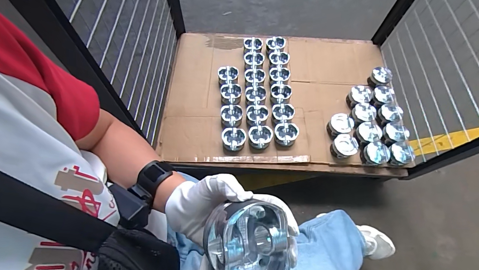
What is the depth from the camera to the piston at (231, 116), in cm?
97.8
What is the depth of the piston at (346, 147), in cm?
94.4
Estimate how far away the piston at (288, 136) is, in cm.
95.1
